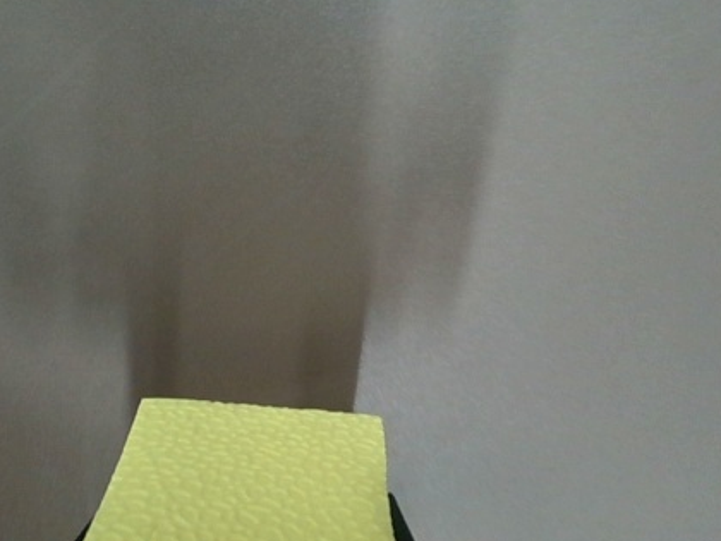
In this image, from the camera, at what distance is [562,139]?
18.5cm

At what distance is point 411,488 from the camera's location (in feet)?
0.682

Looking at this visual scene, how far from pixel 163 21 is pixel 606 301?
0.472 feet

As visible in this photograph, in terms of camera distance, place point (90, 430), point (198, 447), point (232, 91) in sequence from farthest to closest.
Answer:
point (90, 430), point (232, 91), point (198, 447)

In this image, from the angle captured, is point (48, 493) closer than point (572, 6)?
No

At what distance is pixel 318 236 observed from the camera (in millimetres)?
186

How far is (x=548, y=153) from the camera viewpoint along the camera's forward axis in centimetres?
18.6

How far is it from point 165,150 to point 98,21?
1.42 inches

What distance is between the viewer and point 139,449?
0.139 metres

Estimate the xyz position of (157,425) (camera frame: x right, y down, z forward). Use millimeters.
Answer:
(-47, 36, 148)

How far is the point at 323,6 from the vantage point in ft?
0.562

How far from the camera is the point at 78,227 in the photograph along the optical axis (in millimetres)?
179

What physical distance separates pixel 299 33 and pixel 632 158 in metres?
0.095

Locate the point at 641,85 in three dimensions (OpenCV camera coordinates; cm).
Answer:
(7.3, -4.8, 18.3)

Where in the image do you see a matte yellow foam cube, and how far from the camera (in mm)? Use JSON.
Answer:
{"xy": [236, 538], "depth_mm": 120}

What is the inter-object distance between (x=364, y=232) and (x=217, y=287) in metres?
0.044

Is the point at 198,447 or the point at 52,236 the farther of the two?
the point at 52,236

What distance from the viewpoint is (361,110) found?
178mm
